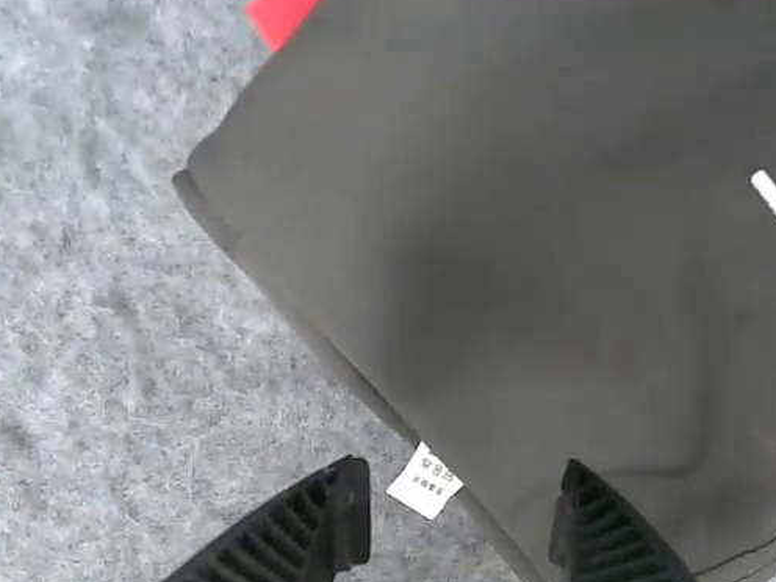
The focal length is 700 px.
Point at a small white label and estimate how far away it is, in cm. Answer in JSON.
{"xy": [427, 482], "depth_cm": 15.6}
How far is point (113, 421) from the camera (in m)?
0.215
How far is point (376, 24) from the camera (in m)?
0.136
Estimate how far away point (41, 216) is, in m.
0.195
